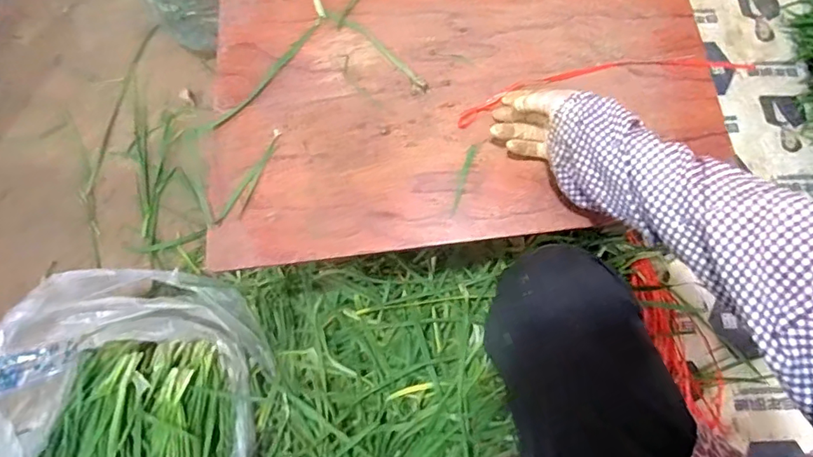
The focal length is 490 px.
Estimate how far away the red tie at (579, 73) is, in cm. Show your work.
Edge pixels: (457, 125), (754, 65)
Physical span ≈ 36.4 cm
Span in the image = √((754 - 457)² + (125 - 65)²) = 303 px
Depth = focal length × physical span / span in the image = 490 × 36.4 / 303 = 58.9 cm
